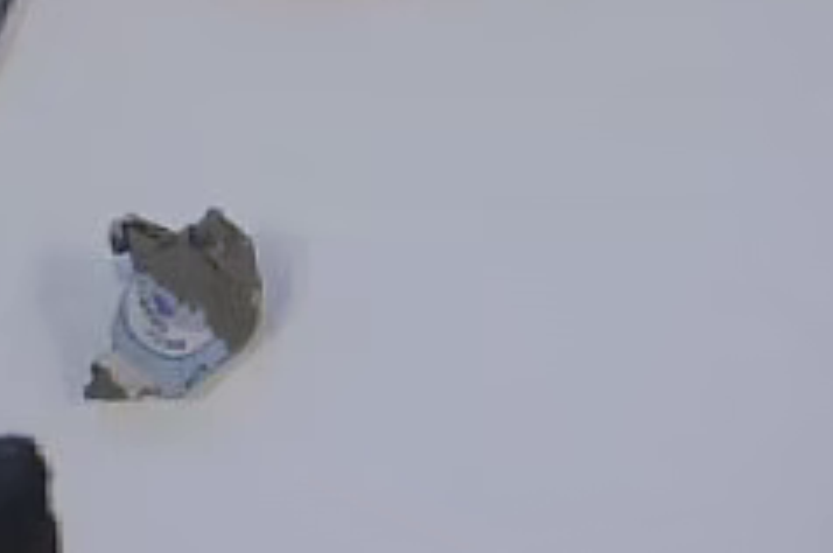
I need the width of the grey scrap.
3.3 cm
